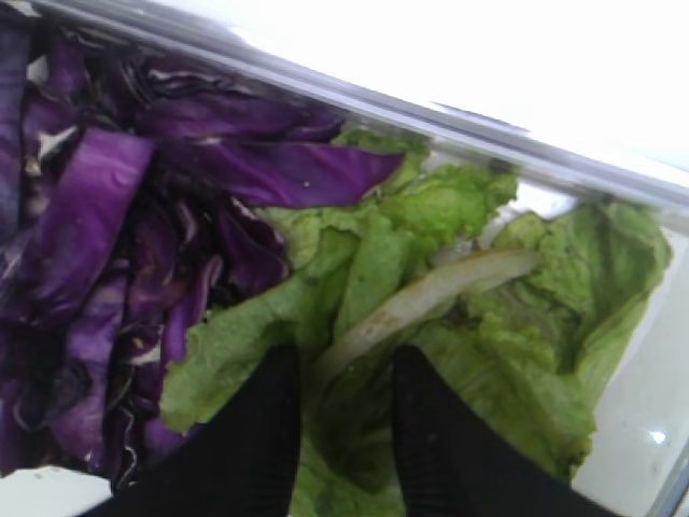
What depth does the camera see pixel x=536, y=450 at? 12.4 cm
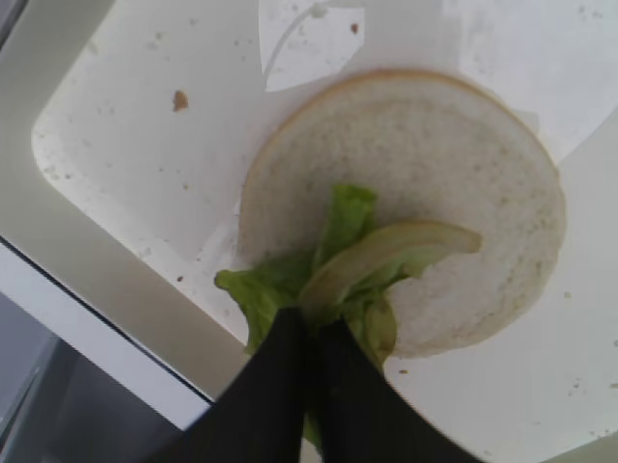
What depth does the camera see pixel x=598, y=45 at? 12.6 cm
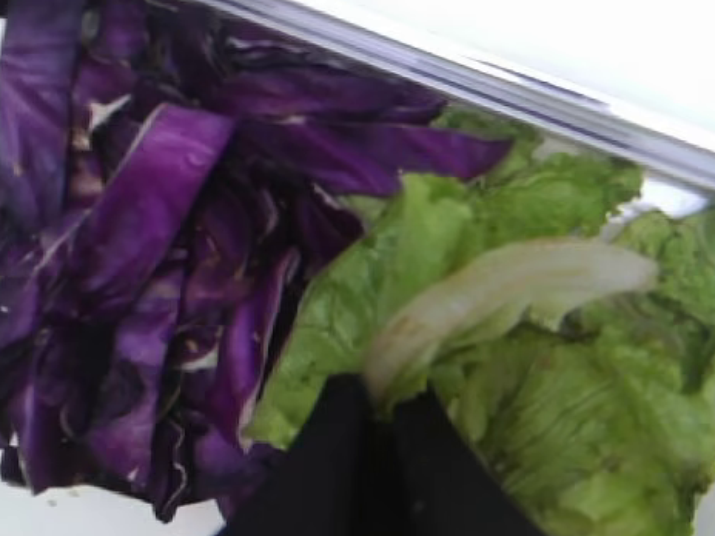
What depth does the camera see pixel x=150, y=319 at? 18.0 cm
